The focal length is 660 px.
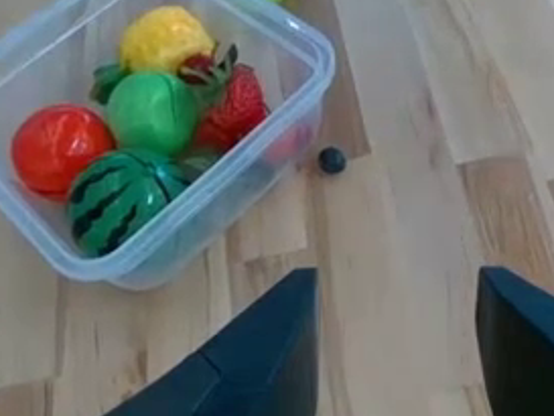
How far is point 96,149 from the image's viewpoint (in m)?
0.368

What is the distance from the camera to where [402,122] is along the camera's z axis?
1.274 ft

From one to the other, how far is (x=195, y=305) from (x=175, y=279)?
21 millimetres

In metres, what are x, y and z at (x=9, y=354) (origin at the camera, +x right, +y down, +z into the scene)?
(-0.139, 0.076, 0.362)

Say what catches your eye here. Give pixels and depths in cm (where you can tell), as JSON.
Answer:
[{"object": "striped watermelon ball", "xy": [122, 195], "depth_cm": 33.3}, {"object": "yellow fruit", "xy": [165, 39], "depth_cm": 39.7}, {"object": "tiny dark ball", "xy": [331, 159], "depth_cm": 37.6}, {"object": "red ball", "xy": [57, 147], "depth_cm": 36.2}, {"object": "clear tupperware", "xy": [39, 29]}]

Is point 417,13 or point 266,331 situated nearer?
point 266,331

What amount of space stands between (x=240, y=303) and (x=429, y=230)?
10.7 cm

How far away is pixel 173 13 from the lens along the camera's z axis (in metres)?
0.407

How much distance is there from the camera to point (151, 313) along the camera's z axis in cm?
35.8

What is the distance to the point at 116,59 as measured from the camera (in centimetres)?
43.5

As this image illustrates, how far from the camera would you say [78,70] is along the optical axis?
437mm

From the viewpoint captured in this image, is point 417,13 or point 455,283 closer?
point 455,283

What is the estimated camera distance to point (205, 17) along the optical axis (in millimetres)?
413

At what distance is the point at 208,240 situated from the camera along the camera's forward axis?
36.3 cm

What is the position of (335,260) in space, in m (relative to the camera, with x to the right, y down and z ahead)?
(0.032, 0.028, 0.351)

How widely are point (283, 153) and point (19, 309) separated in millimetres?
167

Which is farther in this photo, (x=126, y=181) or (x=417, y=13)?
(x=417, y=13)

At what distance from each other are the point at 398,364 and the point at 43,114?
0.234 meters
